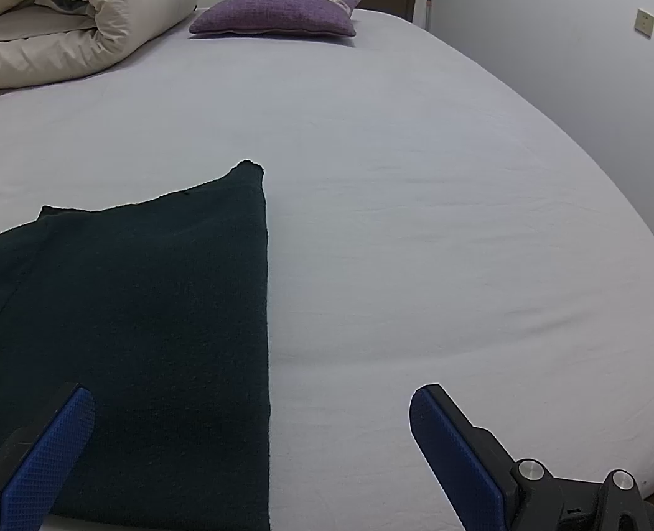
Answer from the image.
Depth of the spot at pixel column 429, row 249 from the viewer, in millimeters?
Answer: 344 millimeters
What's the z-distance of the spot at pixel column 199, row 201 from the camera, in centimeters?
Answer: 29.7 centimeters
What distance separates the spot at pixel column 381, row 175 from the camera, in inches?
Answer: 16.5 inches
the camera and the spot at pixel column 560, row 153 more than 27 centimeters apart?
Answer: Yes
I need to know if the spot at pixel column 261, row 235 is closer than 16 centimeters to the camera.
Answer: No
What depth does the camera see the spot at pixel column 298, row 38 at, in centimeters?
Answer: 84.7 centimeters
